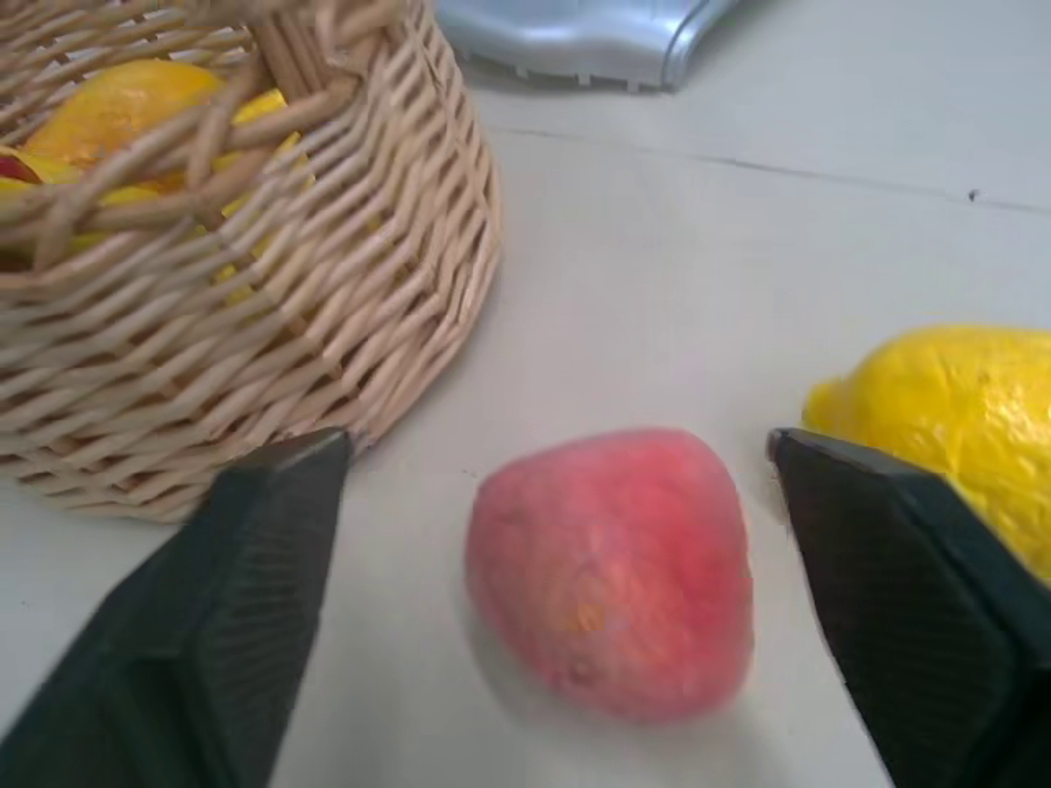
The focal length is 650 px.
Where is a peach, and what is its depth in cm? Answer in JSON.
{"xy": [613, 568], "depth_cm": 11.0}
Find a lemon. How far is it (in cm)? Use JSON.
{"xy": [943, 430], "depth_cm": 12.3}
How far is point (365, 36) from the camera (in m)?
0.143
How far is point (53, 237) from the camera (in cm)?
10.9
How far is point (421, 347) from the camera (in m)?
0.184
